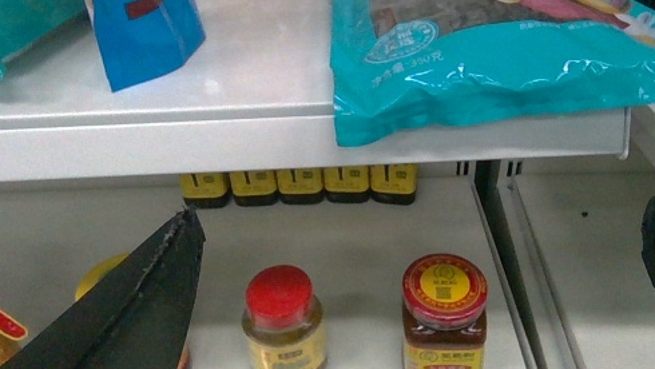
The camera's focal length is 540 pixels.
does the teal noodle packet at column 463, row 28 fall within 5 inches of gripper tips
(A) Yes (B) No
B
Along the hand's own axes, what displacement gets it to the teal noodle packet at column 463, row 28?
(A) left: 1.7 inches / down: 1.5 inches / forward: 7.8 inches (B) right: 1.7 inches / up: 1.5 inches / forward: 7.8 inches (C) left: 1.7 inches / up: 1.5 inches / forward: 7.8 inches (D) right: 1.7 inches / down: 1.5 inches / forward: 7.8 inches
D
